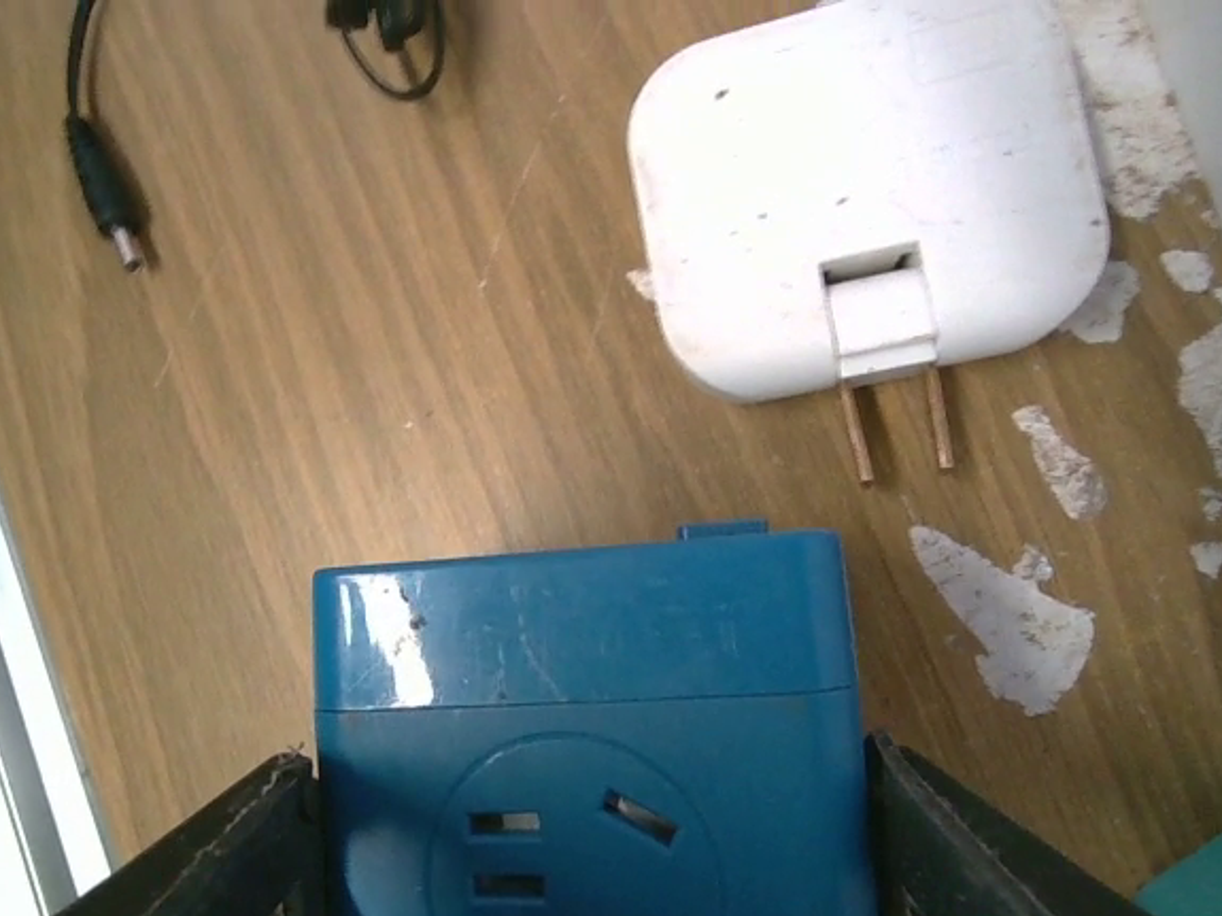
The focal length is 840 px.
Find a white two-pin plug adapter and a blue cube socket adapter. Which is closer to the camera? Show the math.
White two-pin plug adapter: at (863, 192), depth ≈ 12.3 cm
Blue cube socket adapter: at (587, 744), depth ≈ 8.5 cm
Comparison: 8.5 < 12.3
Closer to the camera: blue cube socket adapter
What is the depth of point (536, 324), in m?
0.149
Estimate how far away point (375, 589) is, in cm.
9.1
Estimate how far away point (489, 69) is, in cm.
15.3
